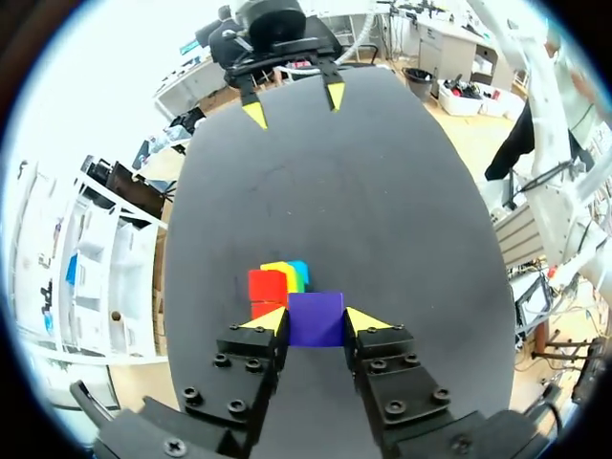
Could you tell me how far apart the red cubes at [267, 284] and pixel [185, 363] really are? I need it in mm.
322 millimetres
What's the distance from my viewpoint to the red cubes at [267, 284]? I need it in mm.
183 millimetres
Depth of pixel [381, 316] from the viewer? I need it in mm.
255 millimetres
distance camera pixel [168, 210]
I need it in mm.
1554 millimetres
How much further from the lens than pixel [302, 402] is pixel [156, 183]? I need it in mm.
825 millimetres
How far into the scene is pixel [201, 205], counting from the camera? I need it in mm.
403 millimetres
